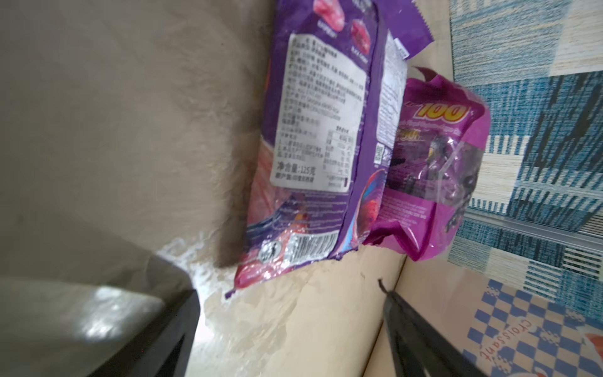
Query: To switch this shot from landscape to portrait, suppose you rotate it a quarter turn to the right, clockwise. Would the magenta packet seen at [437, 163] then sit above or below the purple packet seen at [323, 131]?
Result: below
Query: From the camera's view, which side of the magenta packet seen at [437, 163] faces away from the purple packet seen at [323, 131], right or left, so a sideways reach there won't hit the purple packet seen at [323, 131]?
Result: right
